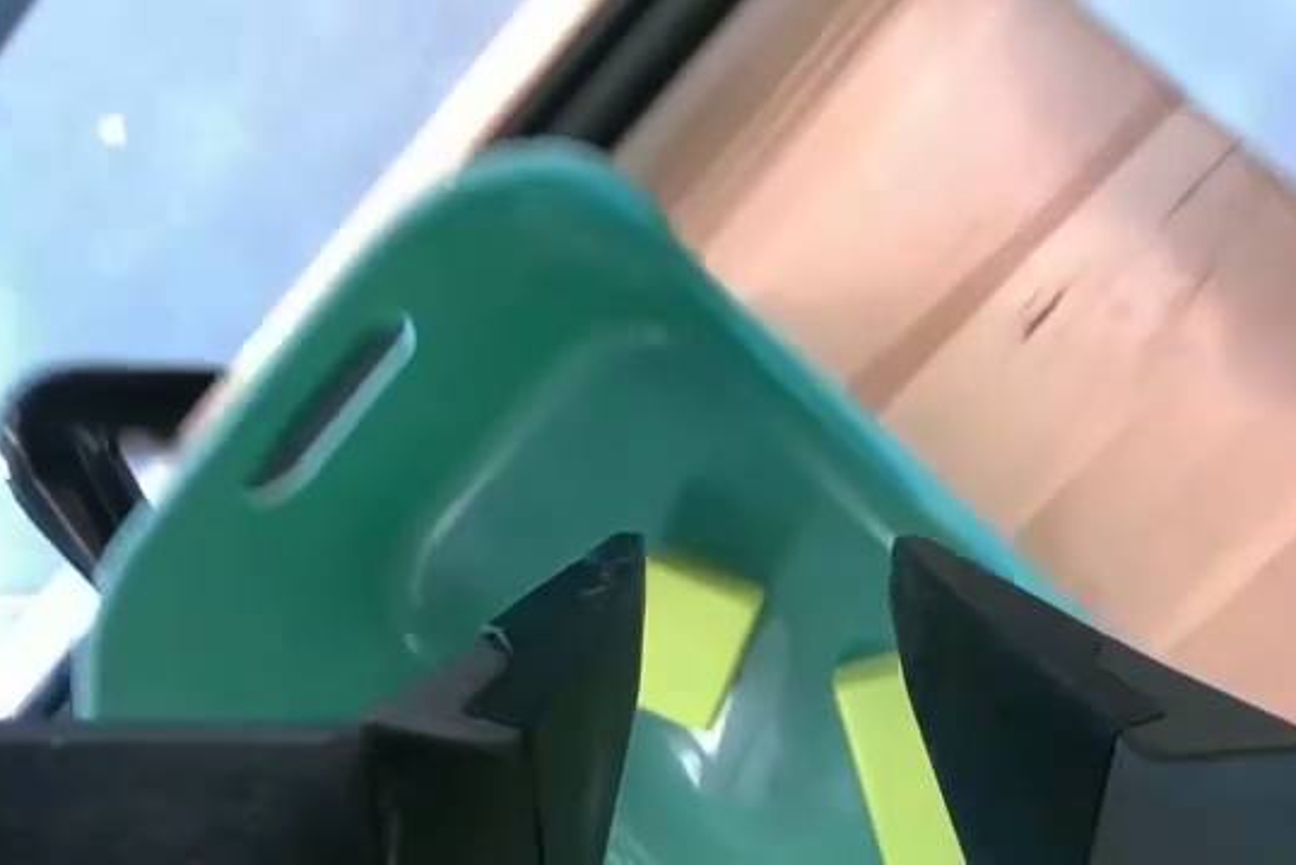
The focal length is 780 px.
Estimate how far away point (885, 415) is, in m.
0.191
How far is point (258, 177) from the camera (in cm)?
117.2
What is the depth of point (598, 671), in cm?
7.7
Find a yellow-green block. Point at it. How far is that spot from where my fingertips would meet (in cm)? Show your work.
Where the fingertips would meet: pixel (783, 575), depth ≈ 11.0 cm
Yellow-green block: pixel (702, 603), depth ≈ 17.6 cm
Forward = object depth - fingertip depth = 17.6 - 11.0 = 6.6 cm
Right of the fingertips ≈ -1.2 cm
Down from the fingertips ≈ 1.8 cm
Distance = √(forward² + right² + down²) = √(6.6² + (-1.2)² + 1.8²) = 6.9 cm
